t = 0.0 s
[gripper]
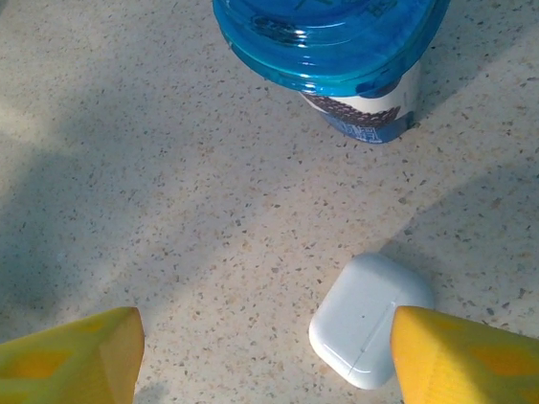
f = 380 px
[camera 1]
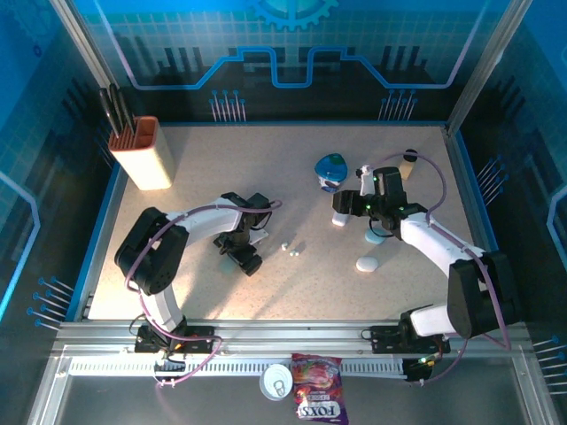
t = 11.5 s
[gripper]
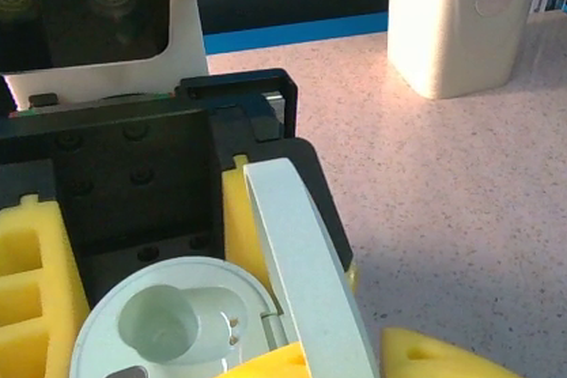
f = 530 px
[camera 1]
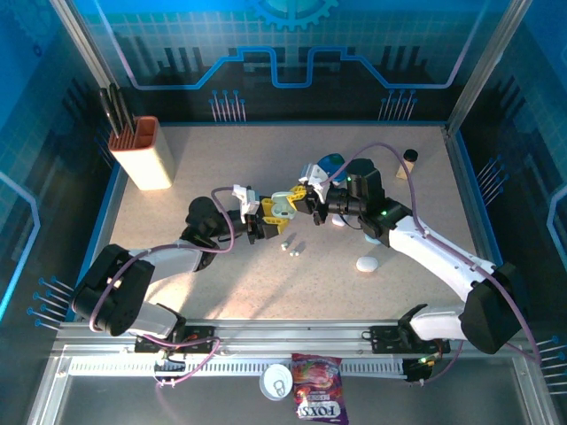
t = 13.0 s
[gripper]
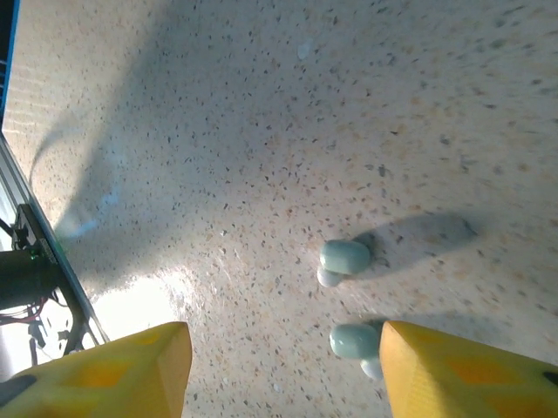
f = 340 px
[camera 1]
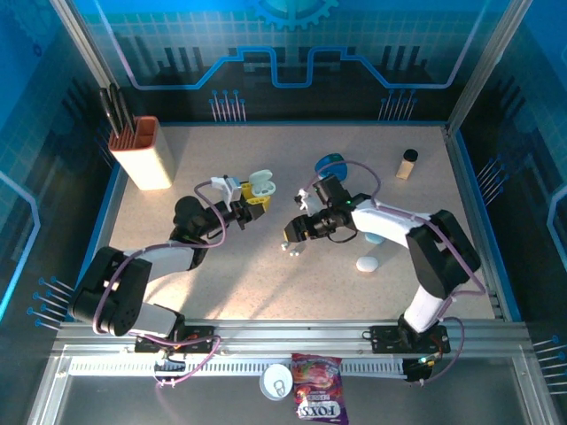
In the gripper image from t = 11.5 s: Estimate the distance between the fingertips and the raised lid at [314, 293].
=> 2.8 cm
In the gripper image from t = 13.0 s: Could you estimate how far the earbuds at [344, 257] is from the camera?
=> 14.2 cm
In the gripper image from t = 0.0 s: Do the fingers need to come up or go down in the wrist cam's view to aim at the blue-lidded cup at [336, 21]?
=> up
